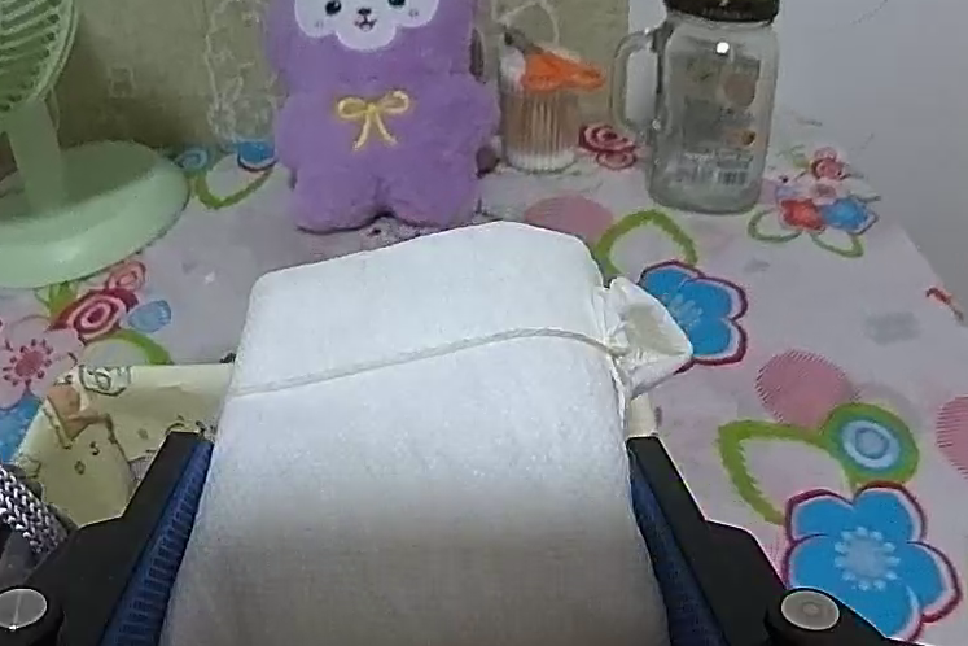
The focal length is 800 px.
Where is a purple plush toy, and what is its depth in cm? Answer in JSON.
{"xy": [388, 118], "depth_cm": 46.3}
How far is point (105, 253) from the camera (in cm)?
48.6
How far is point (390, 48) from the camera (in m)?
0.462
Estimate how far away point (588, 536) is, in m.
0.093
